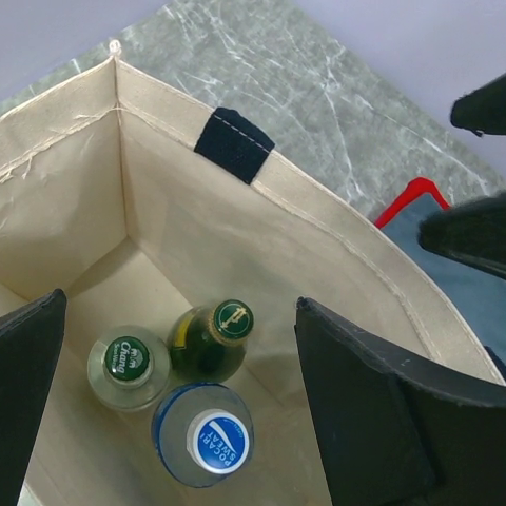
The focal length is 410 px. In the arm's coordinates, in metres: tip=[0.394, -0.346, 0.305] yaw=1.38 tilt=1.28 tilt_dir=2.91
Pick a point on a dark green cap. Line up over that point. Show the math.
Dark green cap: pixel (128, 355)
Going straight down, the gripper lands at: (158, 363)
Offset right in the image ≈ -0.020 m
Offset up in the image ≈ 0.000 m
Image right, in the arm's axes = (cos(yaw), sin(yaw)) = (cos(1.38), sin(1.38)) = (0.190, 0.982)
Image up, in the arm's axes = (-sin(yaw), cos(yaw)) = (-0.982, 0.190)
Move = offset right × image right + offset up × image up = -0.020 × (0.190, 0.982) + 0.000 × (-0.982, 0.190) = (-0.004, -0.020) m
Goal = tip + move = (0.394, -0.346) + (-0.004, -0.020) = (0.390, -0.366) m
Length of the move = √((-0.004)² + (-0.020)²) = 0.02040 m
Lined up before the move (within 0.02 m)? 0.02040 ≥ 0.02, so no
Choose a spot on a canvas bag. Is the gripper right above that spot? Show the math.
Canvas bag: pixel (85, 194)
Going straight down, the gripper lands at: (158, 363)
Offset right in the image ≈ -0.057 m
Offset up in the image ≈ 0.104 m
Image right, in the arm's axes = (cos(yaw), sin(yaw)) = (cos(1.38), sin(1.38)) = (0.190, 0.982)
Image up, in the arm's axes = (-sin(yaw), cos(yaw)) = (-0.982, 0.190)
Move = offset right × image right + offset up × image up = -0.057 × (0.190, 0.982) + 0.104 × (-0.982, 0.190) = (-0.113, -0.036) m
Goal = tip + move = (0.394, -0.346) + (-0.113, -0.036) = (0.281, -0.382) m
Length of the move = √((-0.113)² + (-0.036)²) = 0.119 m
Lined up (within 0.02 m)? 0.119 ≥ 0.02, so no
